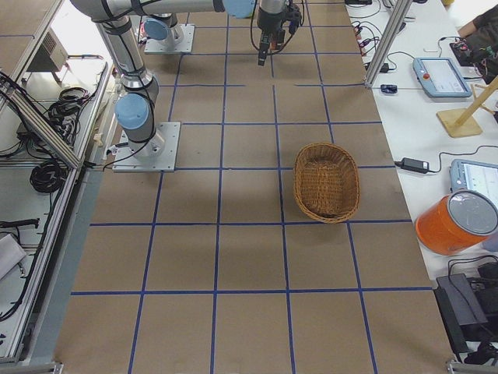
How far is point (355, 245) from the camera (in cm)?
102.1
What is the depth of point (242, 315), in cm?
91.1
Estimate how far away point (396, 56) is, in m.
1.643
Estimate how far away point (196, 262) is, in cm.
99.6
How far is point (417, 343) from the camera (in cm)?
86.9
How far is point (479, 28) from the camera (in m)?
1.842
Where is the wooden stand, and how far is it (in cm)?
(461, 122), 136.6 cm
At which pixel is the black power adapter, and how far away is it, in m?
(405, 163), 1.263 m
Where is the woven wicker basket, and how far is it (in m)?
(327, 182), 1.126 m
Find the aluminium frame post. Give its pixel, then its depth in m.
(399, 16), 1.101 m
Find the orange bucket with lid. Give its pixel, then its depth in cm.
(461, 221), 91.9 cm
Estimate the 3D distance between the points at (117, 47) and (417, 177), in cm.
127.3
